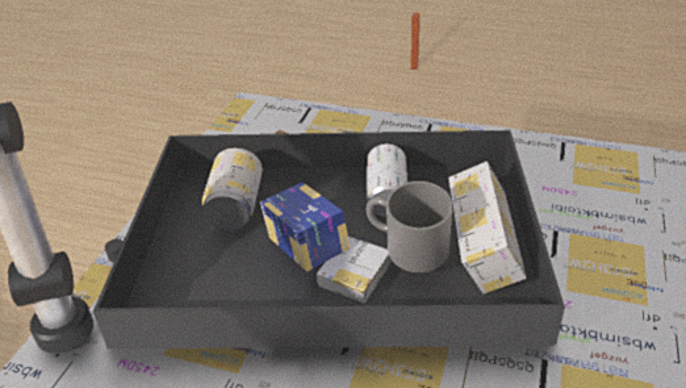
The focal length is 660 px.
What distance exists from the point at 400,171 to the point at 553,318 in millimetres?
355

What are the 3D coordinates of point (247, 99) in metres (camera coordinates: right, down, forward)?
(-0.203, -0.202, 1.401)

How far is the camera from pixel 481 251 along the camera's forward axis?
90.3cm

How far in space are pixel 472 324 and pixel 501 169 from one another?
0.398 meters

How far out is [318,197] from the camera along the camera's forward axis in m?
0.997

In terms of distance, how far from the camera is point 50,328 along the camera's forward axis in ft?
2.935

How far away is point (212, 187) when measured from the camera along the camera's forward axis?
1.041 m

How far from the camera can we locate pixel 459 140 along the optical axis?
45.25 inches

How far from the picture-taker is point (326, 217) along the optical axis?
94.8 centimetres

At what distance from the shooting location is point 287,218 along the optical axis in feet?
3.157

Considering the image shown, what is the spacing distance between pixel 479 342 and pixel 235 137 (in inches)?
21.69

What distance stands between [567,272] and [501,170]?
0.254 m

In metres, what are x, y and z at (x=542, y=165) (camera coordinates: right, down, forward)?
(0.359, -0.052, 1.179)

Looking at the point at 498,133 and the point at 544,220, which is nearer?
the point at 544,220

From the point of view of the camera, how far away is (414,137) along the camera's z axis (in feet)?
3.770

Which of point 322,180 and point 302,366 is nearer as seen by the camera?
point 302,366

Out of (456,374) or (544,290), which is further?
(544,290)
